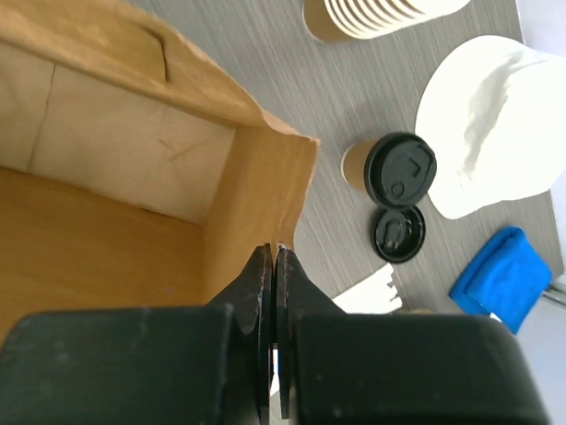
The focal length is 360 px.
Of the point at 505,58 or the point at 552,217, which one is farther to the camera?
the point at 552,217

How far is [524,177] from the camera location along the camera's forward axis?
1.457ft

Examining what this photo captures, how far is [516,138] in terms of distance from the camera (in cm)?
42.3

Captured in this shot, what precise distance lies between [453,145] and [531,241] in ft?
0.95

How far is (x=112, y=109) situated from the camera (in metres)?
0.36

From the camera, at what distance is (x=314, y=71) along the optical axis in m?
0.44

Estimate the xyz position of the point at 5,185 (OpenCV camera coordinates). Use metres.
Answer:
(-0.261, -0.025, 0.337)

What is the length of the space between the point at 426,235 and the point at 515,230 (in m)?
0.16

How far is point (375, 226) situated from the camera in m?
0.50

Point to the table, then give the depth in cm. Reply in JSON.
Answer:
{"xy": [291, 73], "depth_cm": 43.3}

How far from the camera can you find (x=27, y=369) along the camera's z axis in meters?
0.03

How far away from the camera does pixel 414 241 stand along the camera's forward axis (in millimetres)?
525

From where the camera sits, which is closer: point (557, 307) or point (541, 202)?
point (541, 202)

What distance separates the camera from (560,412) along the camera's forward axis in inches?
20.93

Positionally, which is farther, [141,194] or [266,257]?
[141,194]

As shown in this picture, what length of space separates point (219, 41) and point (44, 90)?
0.602 feet

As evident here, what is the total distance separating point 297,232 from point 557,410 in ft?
1.56

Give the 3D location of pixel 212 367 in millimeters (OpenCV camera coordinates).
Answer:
(-7, 15, 34)
